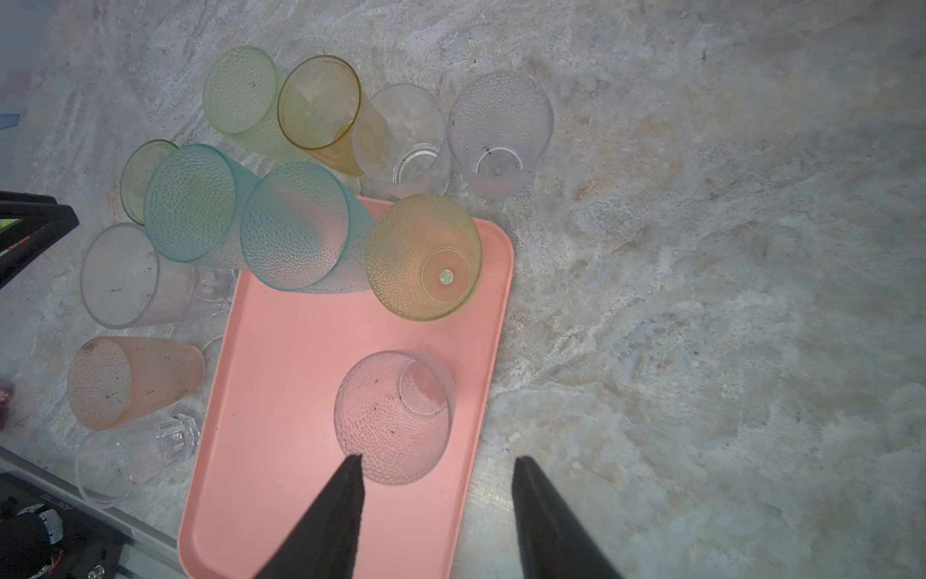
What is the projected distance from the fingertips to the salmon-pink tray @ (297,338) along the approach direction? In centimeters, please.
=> About 21.3 centimeters, forward only.
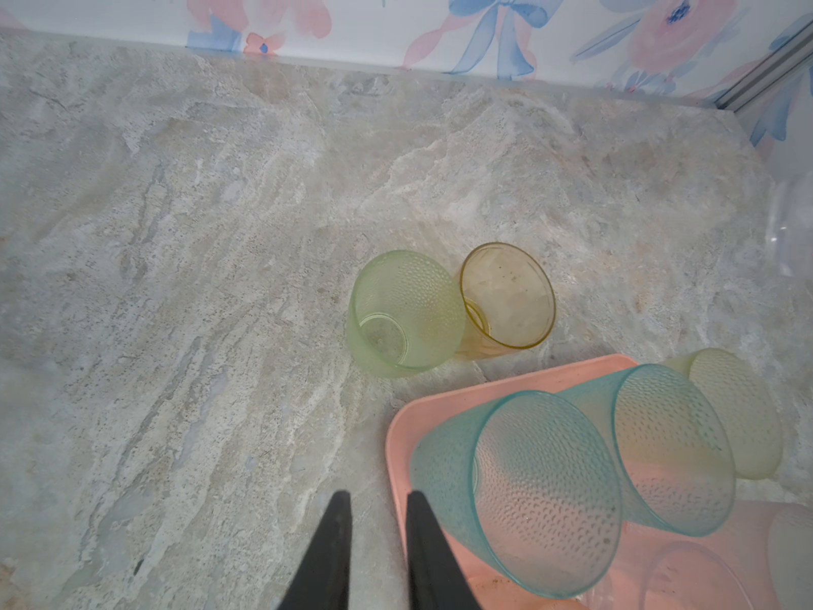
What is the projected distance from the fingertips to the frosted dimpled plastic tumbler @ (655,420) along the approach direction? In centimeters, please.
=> About 7.7 centimeters, forward only.
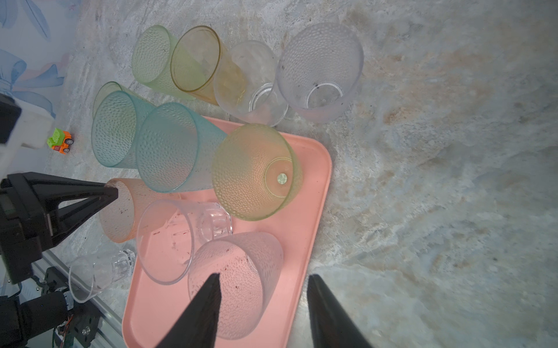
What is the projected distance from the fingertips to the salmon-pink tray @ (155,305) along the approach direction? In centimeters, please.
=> About 13.9 centimeters, forward only.
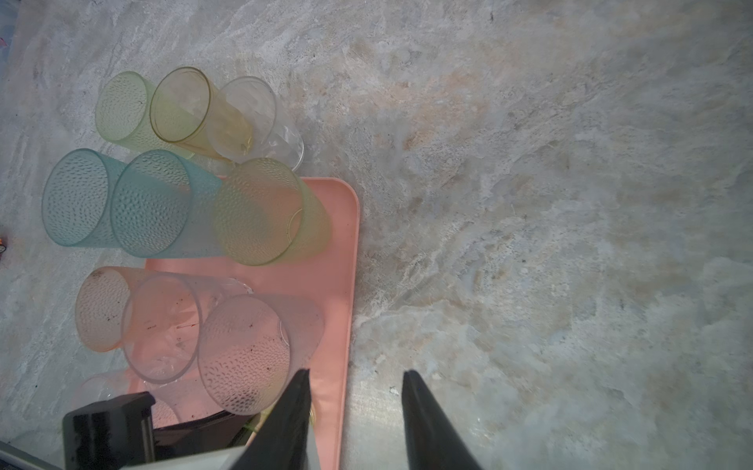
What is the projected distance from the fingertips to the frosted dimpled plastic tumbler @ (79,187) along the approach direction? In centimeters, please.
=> About 16.0 centimeters, forward only.
